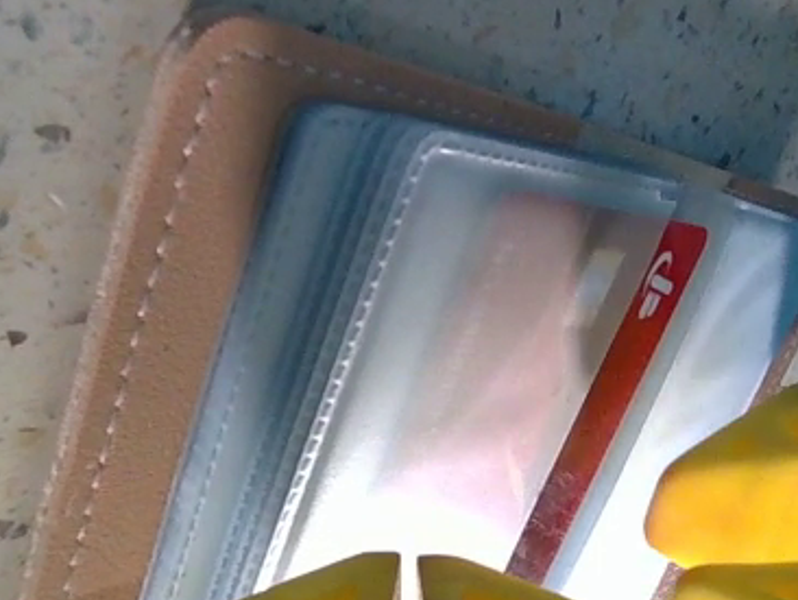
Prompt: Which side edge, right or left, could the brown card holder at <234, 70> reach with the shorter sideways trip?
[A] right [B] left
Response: [B]

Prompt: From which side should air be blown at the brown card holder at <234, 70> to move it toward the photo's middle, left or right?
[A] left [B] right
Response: [A]

